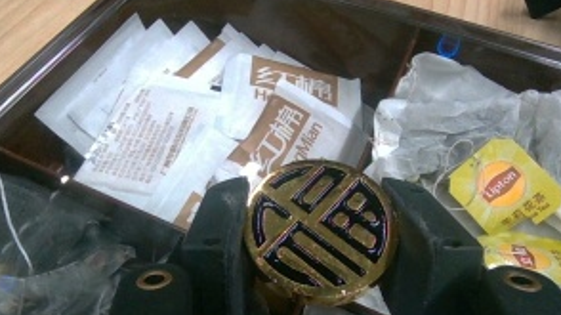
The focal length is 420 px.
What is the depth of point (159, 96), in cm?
18.3
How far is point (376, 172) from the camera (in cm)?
13.6
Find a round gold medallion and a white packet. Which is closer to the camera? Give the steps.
Round gold medallion: at (321, 233), depth ≈ 8.8 cm
White packet: at (252, 73), depth ≈ 19.2 cm
Comparison: 8.8 < 19.2
Answer: round gold medallion
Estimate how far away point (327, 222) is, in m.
0.089
